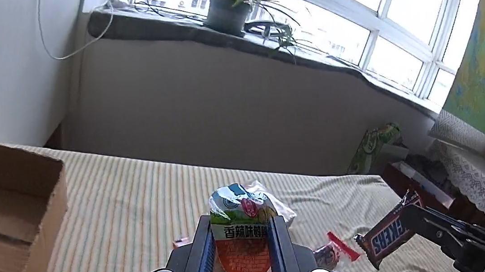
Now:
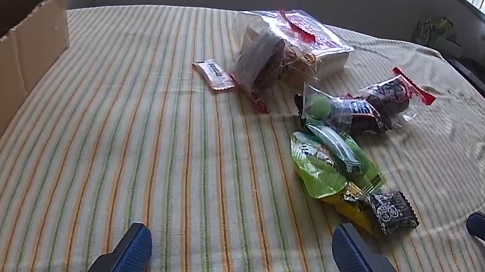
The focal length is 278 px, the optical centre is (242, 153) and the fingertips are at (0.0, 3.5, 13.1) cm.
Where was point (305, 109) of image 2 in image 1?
out of view
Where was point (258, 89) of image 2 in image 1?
out of view
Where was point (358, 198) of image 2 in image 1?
out of view
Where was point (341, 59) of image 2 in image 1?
[286, 225]
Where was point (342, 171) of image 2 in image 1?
out of view
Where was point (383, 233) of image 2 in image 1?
out of view
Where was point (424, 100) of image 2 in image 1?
[351, 258]
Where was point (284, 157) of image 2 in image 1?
out of view
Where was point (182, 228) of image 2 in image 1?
out of view
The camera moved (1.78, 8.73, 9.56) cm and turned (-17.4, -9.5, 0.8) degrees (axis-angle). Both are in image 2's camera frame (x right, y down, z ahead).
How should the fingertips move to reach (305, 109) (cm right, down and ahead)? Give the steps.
Same point in image 1: out of view, so can't triangulate
Estimated depth ≈ 18.3 cm
Right of the camera ≈ 4.3 cm
Down from the camera ≈ -3.0 cm
From the fingertips = (right, down, depth) - fingertips = (4.3, -3.0, 18.3) - (0.0, 3.5, 13.1) = (4.3, -6.5, 5.2) cm
Between the fingers? no
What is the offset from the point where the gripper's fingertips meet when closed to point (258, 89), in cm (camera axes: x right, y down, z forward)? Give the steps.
Same point in image 1: out of view, so can't triangulate
Estimated depth ≈ 20.3 cm
Right of the camera = (x - centre x) * depth / focal length = (258 - 242) * 20.3 / 278 = 1.2 cm
Down from the camera = (y - centre y) * depth / focal length = (89 - 153) * 20.3 / 278 = -4.7 cm
From the fingertips = (right, down, depth) - fingertips = (1.2, -4.7, 20.3) - (0.0, 3.5, 13.1) = (1.2, -8.2, 7.2) cm
Between the fingers? no
